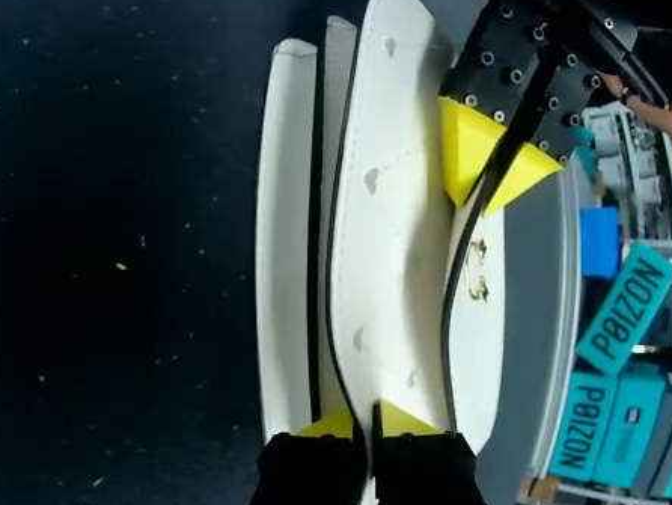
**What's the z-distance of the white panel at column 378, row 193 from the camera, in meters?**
It's about 0.102 m away.

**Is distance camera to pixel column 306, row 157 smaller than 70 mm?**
no

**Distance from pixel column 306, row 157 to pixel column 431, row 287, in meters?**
I'd say 0.073 m.

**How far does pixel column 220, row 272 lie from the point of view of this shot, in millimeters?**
I'd say 102 mm.

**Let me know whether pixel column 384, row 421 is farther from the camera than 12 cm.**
no

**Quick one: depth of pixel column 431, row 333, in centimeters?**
It's 12.5 cm away.

